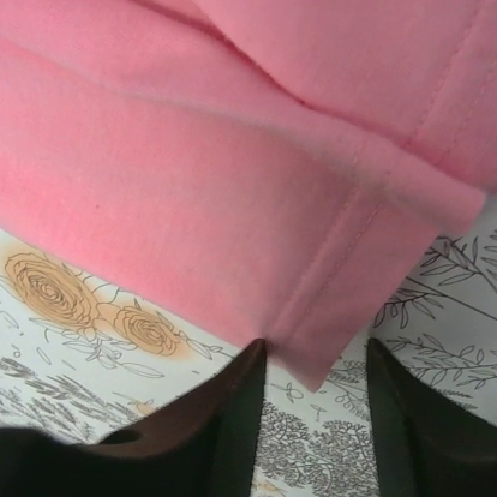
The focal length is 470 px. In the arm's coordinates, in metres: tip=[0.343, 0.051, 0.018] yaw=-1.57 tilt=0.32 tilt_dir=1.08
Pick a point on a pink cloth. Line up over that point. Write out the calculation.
Pink cloth: pixel (251, 161)
Where the gripper would land: (315, 348)
Offset right in the picture ≈ -0.017 m
Offset up in the picture ≈ 0.061 m
Picture right, in the arm's axes = (cos(yaw), sin(yaw)) = (cos(-1.57), sin(-1.57)) = (0.001, -1.000)
Picture up, in the arm's axes = (-sin(yaw), cos(yaw)) = (1.000, 0.001)
Move = offset right × picture right + offset up × picture up = -0.017 × (0.001, -1.000) + 0.061 × (1.000, 0.001) = (0.061, 0.017) m
Target = tip + move = (0.343, 0.051) + (0.061, 0.017) = (0.404, 0.068) m
Length of the move = √(0.061² + 0.017²) = 0.063 m
Lined up before moving (within 0.02 m)? 0.063 ≥ 0.02, so no
